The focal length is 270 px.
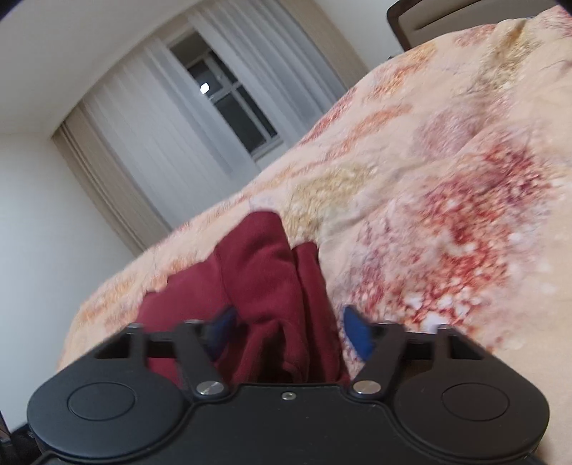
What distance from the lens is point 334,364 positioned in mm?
125

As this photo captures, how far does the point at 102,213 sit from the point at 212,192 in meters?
1.29

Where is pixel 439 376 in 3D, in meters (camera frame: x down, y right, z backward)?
(0.034, 0.039, -0.055)

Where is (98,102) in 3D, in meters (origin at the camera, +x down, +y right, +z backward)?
(-1.578, -2.095, -2.048)

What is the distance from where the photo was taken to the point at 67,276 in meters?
1.58

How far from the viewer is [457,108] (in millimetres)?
267

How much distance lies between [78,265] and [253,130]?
2457mm

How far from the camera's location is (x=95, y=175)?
7.524 ft

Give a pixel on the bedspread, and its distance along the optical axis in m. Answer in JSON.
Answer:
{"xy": [447, 215], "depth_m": 0.157}

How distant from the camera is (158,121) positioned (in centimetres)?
228.5

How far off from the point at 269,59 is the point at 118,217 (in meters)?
2.30

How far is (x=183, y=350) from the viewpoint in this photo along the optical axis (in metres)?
0.07

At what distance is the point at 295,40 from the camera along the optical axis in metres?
2.17

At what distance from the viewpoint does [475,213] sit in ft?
0.47

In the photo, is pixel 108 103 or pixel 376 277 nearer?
pixel 376 277

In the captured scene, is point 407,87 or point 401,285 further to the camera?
point 407,87

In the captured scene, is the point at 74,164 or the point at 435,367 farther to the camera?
the point at 74,164

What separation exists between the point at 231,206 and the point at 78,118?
2.96 metres
